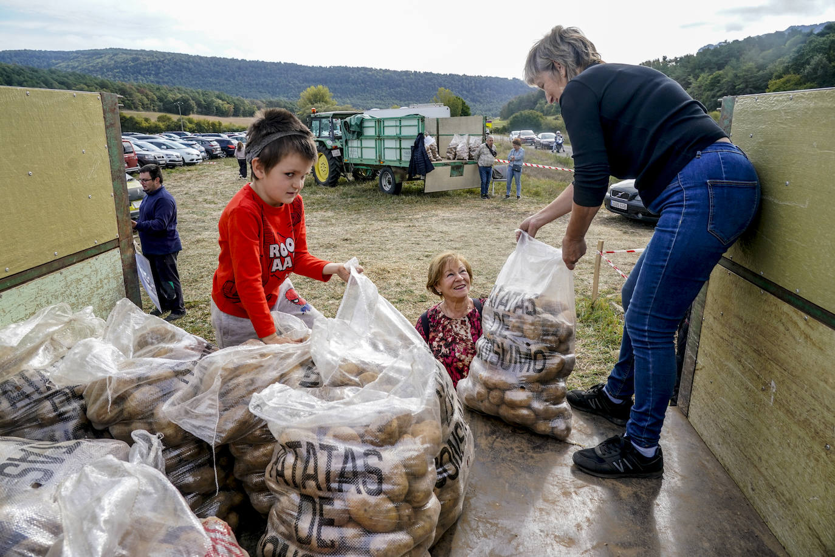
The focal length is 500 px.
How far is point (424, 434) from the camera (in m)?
1.34
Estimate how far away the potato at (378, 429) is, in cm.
126.9
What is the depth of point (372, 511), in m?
1.18
